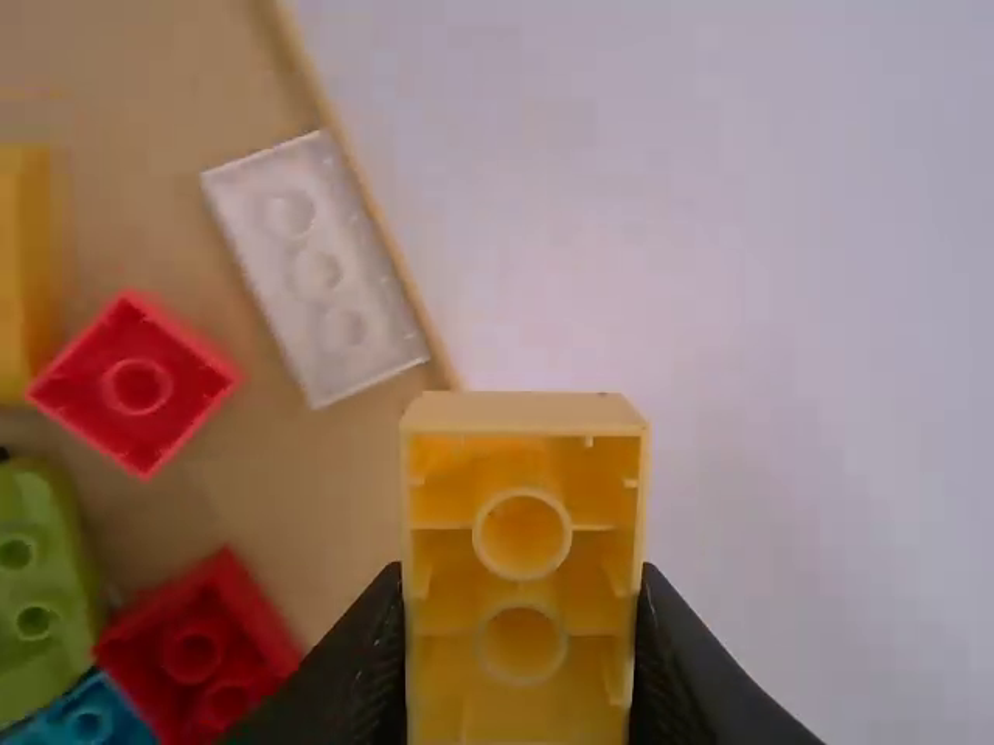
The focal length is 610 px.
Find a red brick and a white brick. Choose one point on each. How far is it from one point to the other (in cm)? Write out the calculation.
Red brick: pixel (135, 385), depth ~ 13.9 cm
White brick: pixel (314, 267), depth ~ 15.6 cm
Gap across the image ~ 4.7 cm
Depth gap = 15.6 - 13.9 = 1.7 cm
Distance = sqrt(gap across the image**2 + depth gap**2) = sqrt(4.7**2 + 1.7**2) = 5.0 cm
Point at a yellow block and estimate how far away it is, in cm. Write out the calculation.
Position in the image: (522, 596)
Edges: (403, 568), (642, 568)
Size in pixels = 642 - 403 = 239 px
Physical size ~ 3.2 cm
Distance = focal length * physical size / size in pixels = 610 * 3.2 / 239 = 8.2 cm
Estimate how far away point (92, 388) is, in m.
0.135
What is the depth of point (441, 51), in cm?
17.2
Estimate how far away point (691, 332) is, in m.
0.200
